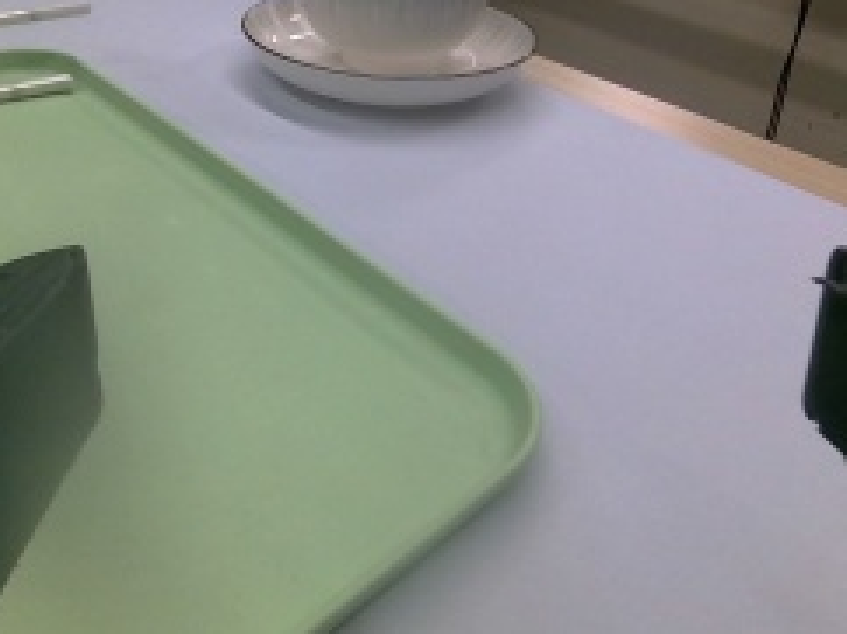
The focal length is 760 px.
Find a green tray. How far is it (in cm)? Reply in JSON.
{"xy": [320, 425], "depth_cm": 22.4}
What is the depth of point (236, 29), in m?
0.53
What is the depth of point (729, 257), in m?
0.33
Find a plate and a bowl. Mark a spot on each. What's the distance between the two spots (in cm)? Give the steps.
Plate: at (449, 85), depth ≈ 40.7 cm
Bowl: at (393, 19), depth ≈ 40.8 cm
Offset in the image plane ≈ 4.7 cm
Depth offset = 40.8 - 40.7 = 0.1 cm
Distance = √(offset in the image plane² + depth offset²) = √(4.7² + 0.1²) = 4.7 cm
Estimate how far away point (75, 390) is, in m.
0.08
